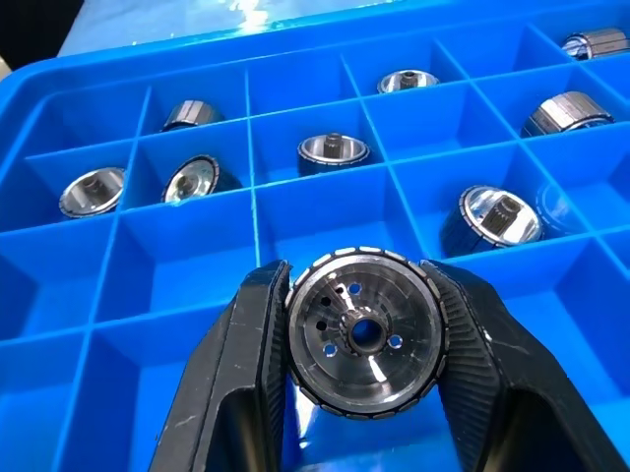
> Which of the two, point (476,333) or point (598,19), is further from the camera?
Point (598,19)
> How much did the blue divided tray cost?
Can't tell from the photo.
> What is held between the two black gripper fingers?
A round metal part with holes in its face is between the gripper fingers.
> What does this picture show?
A black two-fingered gripper holds a round metal part above a blue compartmented tray with more shiny cylindrical parts in some of its sections.
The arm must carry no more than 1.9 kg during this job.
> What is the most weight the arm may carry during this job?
The arm may carry at most 1.9 kg.
